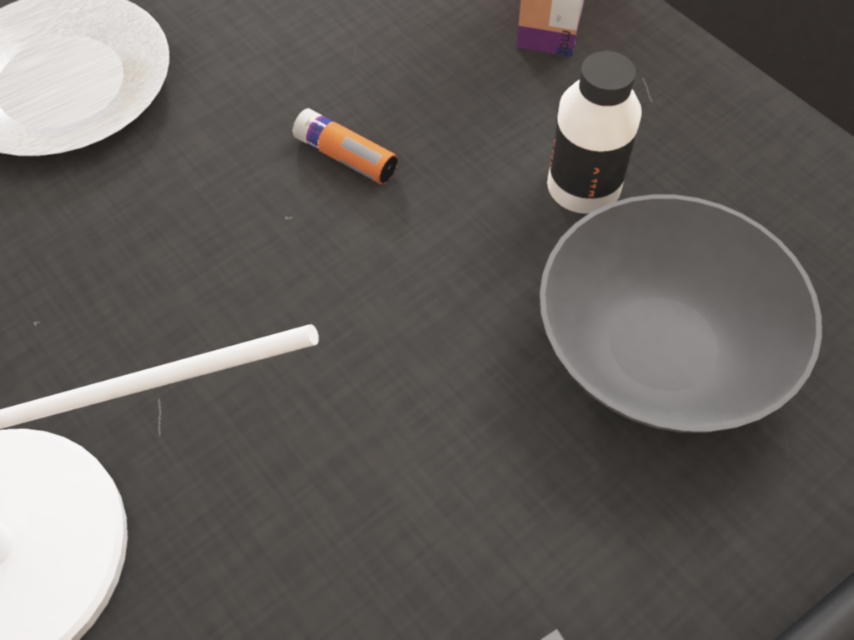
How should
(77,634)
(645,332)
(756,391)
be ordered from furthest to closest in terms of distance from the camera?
(645,332) → (756,391) → (77,634)

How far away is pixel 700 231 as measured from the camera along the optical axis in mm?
568

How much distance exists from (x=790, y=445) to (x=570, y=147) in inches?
8.24

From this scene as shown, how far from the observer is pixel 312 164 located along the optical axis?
0.635m

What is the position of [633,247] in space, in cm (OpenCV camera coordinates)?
(12.2, -4.3, 57.5)

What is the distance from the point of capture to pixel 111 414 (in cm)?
54.2

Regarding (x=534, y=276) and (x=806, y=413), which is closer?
(x=806, y=413)

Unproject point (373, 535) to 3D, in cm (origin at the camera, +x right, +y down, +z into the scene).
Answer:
(-2.8, 11.2, 50.5)

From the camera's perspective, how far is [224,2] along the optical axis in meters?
0.716

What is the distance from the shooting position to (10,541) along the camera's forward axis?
1.595ft

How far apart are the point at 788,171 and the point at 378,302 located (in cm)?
28.3

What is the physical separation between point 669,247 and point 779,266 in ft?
0.208

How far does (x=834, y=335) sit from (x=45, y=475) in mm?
448

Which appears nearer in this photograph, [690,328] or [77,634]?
[77,634]

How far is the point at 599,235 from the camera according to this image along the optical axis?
0.564 m

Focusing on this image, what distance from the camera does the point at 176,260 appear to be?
1.954 feet

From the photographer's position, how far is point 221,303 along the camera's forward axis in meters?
0.579
